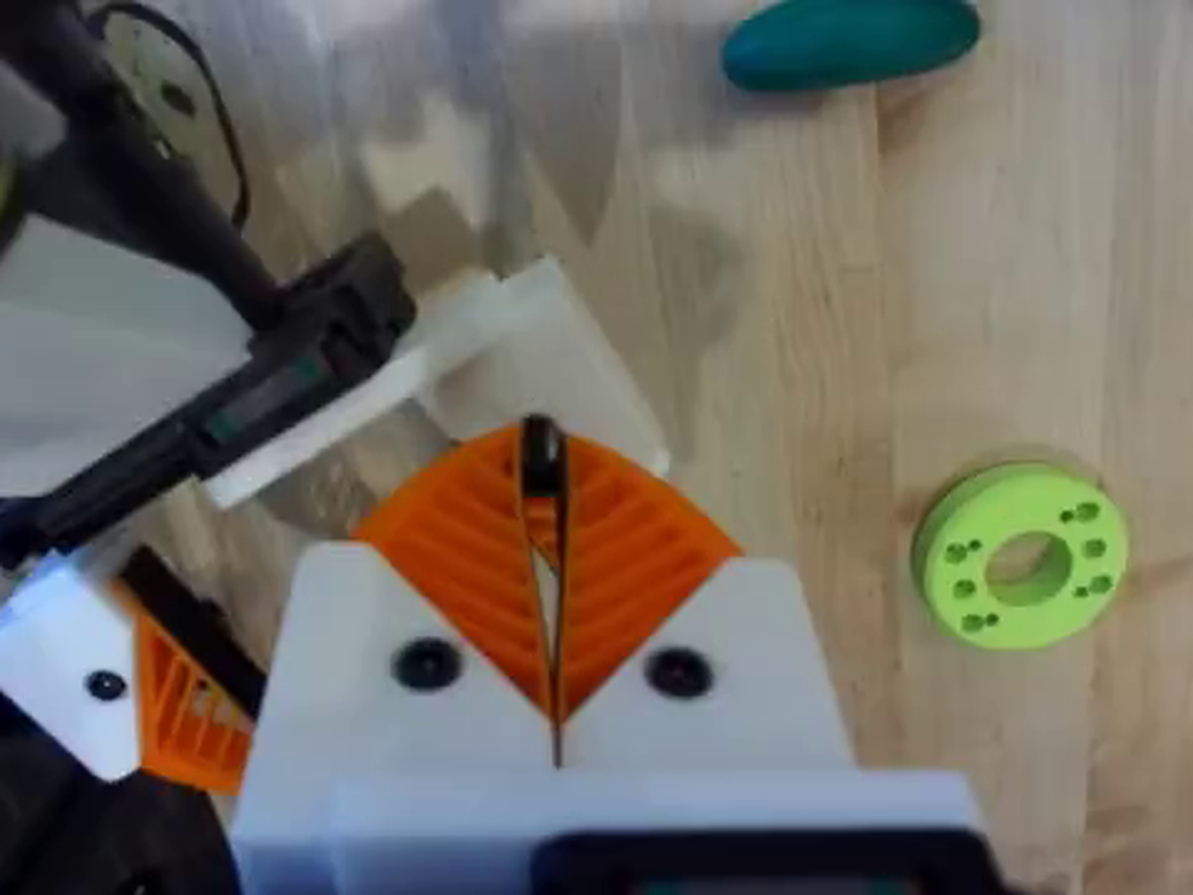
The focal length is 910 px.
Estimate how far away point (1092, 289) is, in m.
0.374
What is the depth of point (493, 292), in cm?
19.9
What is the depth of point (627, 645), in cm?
15.0
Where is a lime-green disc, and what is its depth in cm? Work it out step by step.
Pixel: (1030, 500)
Opposite edges: (913, 555), (1127, 555)
Span in pixels = 1127 − 913 = 214 px
True span ≈ 9.1 cm
Depth = focal length × true span / span in pixels = 910 × 9.1 / 214 = 38.7 cm
